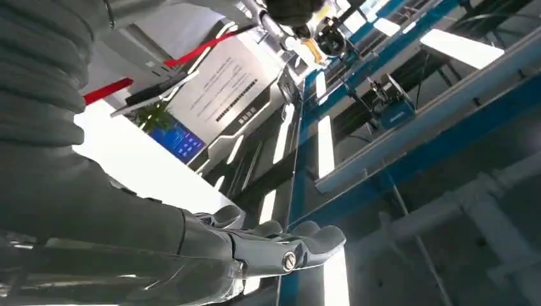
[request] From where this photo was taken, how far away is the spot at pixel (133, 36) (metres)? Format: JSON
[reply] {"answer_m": 1.869}
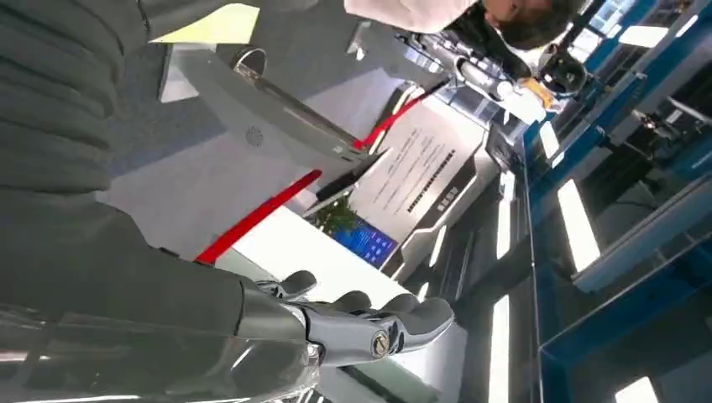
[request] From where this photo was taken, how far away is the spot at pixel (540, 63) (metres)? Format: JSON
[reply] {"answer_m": 2.041}
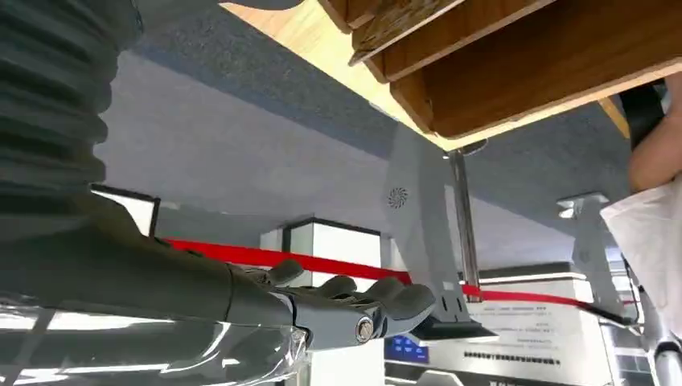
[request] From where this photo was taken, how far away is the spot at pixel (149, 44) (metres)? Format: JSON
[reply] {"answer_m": 1.303}
